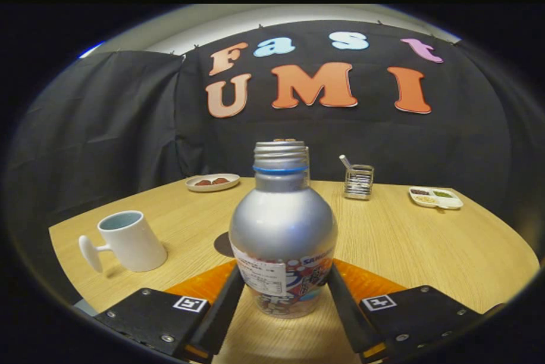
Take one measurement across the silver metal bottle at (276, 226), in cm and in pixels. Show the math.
Physical size ~ 6.1 cm
Edges: (232, 217), (336, 239)
Size in the image = sqrt((336 - 232)**2 + (239 - 217)**2) = 106 px
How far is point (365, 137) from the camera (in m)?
0.721
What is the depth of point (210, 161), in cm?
105.8
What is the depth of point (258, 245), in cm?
9.5
